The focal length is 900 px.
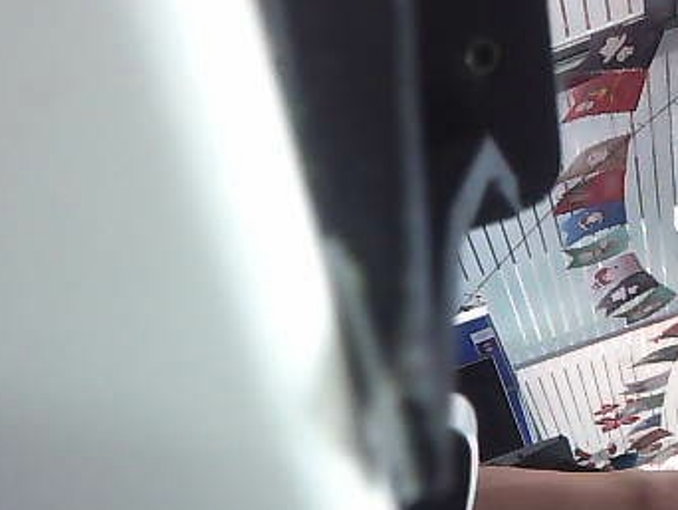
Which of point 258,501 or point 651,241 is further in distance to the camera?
point 651,241

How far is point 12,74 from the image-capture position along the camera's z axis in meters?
0.07

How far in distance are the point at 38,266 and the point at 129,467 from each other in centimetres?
1.7

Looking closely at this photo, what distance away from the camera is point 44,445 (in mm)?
73

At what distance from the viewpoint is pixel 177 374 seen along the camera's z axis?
0.240ft

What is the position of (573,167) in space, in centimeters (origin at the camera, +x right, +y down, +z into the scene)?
(61.1, -23.0, 231.6)

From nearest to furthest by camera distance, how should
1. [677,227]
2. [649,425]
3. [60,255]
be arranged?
[60,255], [677,227], [649,425]

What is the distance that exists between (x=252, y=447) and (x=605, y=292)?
2.75 metres

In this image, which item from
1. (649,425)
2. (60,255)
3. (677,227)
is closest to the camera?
(60,255)

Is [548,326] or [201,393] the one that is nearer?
[201,393]

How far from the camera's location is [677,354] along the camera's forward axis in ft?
9.81

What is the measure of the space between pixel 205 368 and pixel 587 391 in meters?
3.16

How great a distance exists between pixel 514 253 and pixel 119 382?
2503 mm

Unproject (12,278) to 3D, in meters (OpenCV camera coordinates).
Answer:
(-0.024, 0.002, 0.072)

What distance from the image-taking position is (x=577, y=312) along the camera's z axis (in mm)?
2745

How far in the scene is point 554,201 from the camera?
2.39 m

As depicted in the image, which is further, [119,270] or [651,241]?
[651,241]

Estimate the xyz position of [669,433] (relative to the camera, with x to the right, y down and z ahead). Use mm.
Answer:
(1283, 694, 3364)

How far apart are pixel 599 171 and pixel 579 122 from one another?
0.19 m

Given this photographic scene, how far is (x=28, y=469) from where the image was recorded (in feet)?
0.24

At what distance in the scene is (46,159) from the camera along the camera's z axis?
72 millimetres

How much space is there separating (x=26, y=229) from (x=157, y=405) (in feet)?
0.05

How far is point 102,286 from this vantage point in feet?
0.24
